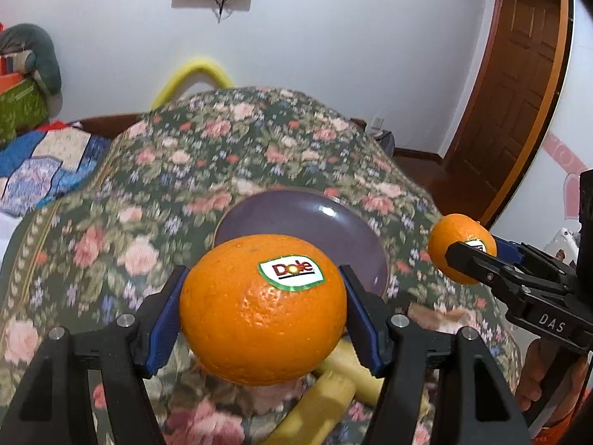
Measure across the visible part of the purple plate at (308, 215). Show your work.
Real size ≈ 19.0 cm
Opposite edges: (231, 208), (385, 254)
Apparent size = √((385 - 231)² + (254 - 208)²) = 161 px
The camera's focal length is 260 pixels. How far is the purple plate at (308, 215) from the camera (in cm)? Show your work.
Depth = focal length × real size / apparent size = 260 × 19.0 / 161 = 30.7 cm
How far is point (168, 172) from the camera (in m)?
0.422
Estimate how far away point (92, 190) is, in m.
0.410
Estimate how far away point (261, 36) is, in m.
1.196
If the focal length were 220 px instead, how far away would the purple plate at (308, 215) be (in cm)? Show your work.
Depth = focal length × real size / apparent size = 220 × 19.0 / 161 = 26.0 cm
